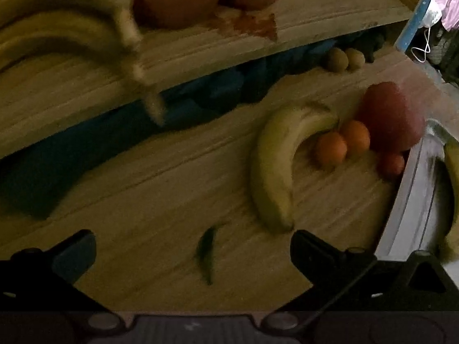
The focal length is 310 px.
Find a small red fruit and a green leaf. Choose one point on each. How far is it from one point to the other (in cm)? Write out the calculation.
Small red fruit: pixel (392, 164), depth ≈ 23.1 cm
Green leaf: pixel (207, 252), depth ≈ 20.3 cm
Difference across the image ≈ 18.0 cm
Depth difference = 23.1 − 20.3 = 2.8 cm
Distance = √(difference across the image² + depth difference²) = √(18.0² + 2.8²) = 18.2 cm
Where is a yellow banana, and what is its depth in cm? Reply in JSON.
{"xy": [277, 166], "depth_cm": 20.9}
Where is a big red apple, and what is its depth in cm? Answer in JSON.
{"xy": [392, 117], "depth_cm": 22.2}
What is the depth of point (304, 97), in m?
0.28
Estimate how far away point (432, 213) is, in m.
0.23
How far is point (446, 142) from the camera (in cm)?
26.8
